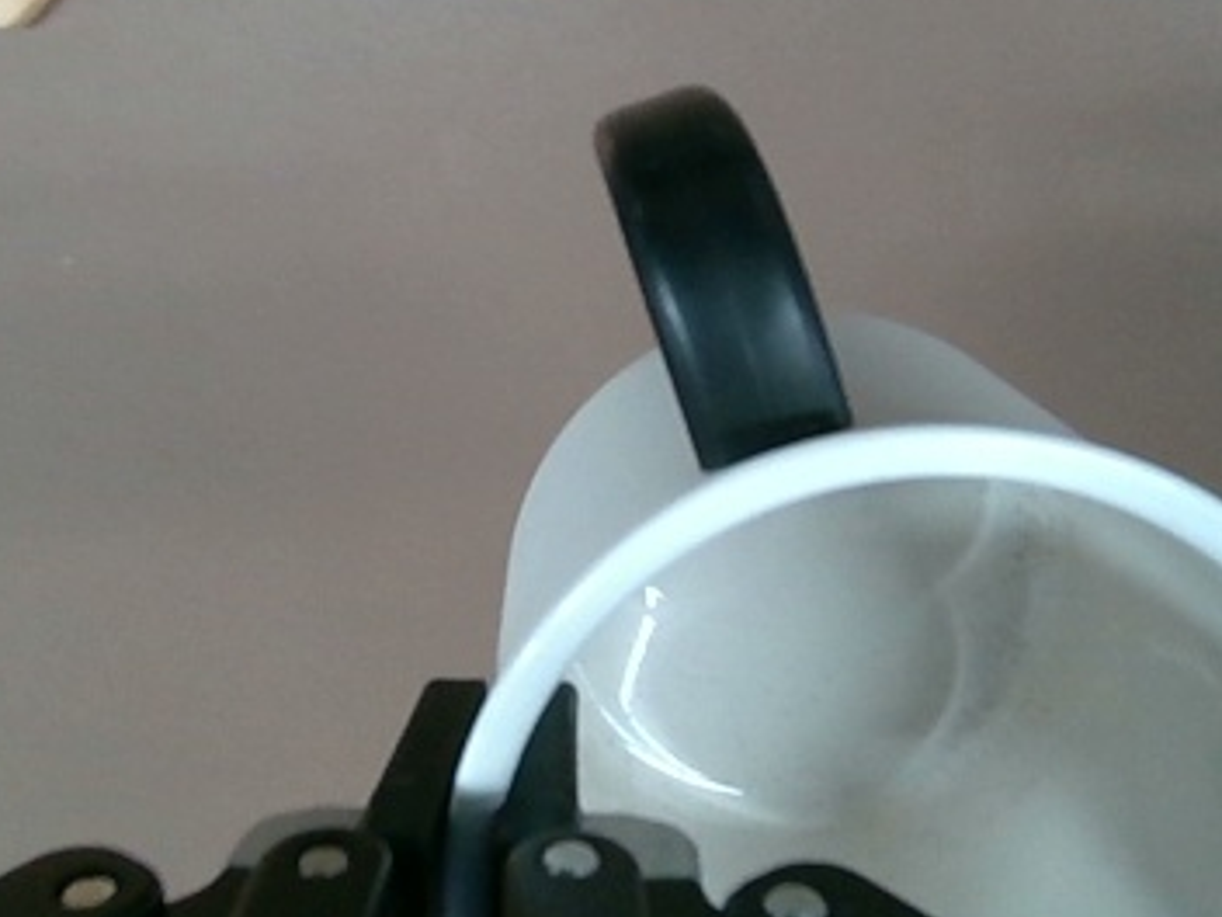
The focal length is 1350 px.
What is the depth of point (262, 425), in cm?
53.1
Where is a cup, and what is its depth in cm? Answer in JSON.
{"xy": [914, 637], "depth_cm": 21.4}
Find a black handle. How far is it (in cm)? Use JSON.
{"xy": [727, 296], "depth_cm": 13.3}
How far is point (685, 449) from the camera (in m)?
0.15
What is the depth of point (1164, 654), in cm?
18.0
